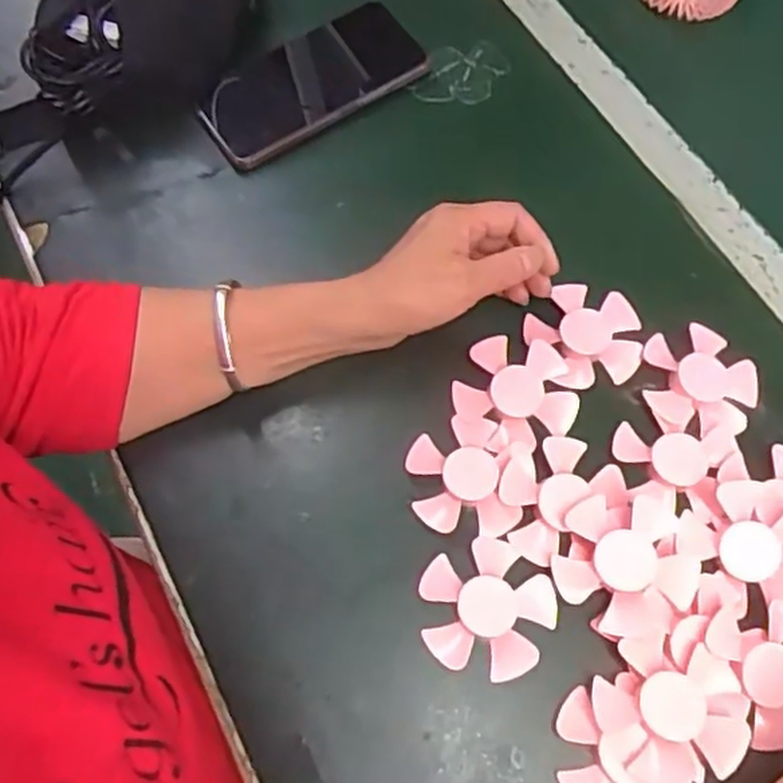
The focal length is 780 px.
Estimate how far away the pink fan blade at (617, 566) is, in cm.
41.2
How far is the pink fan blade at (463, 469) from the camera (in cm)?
44.7
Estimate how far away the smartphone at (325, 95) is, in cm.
55.7
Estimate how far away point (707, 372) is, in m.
0.46
